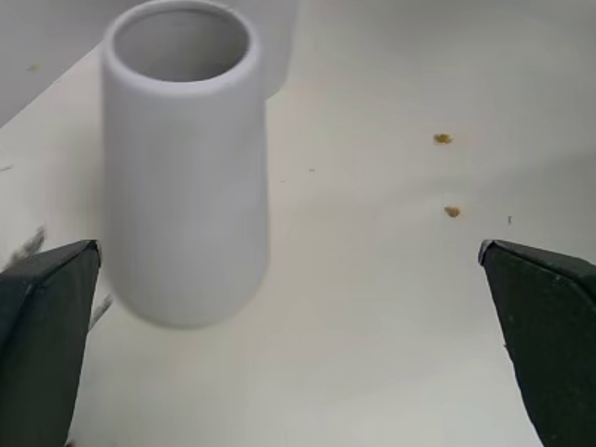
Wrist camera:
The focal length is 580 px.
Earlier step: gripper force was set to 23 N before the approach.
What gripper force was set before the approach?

23 N

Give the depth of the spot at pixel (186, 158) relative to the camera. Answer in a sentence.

It's roughly 200 millimeters from the lens.

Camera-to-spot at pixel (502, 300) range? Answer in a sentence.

It's roughly 101 millimeters from the lens.

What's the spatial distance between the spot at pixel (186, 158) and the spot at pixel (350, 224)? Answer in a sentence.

I'd say 150 millimeters.

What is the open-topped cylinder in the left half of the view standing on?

a pale, flat surface

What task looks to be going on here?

The gripper seems to be open near a hollow cylinder, possibly to pick it up or place something in it.

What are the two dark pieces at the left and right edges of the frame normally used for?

gripping and holding objects

